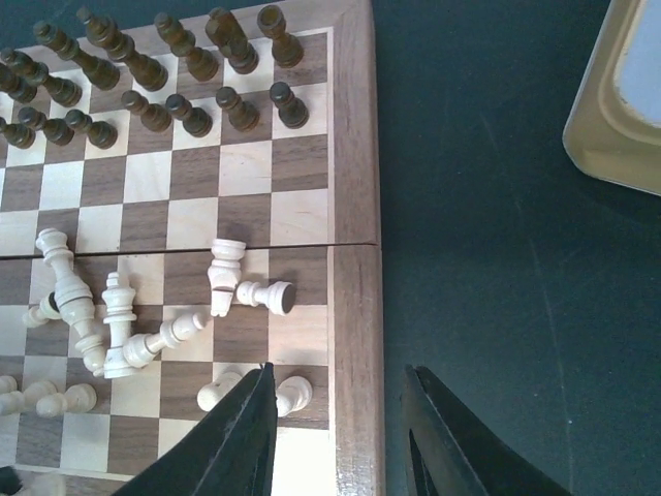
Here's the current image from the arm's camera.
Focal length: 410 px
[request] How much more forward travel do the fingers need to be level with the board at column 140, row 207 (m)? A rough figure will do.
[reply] 0.14
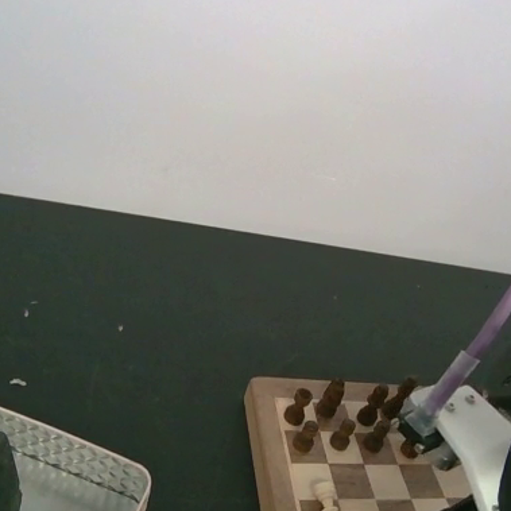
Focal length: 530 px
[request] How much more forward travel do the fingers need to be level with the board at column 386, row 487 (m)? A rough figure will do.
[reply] 0.23
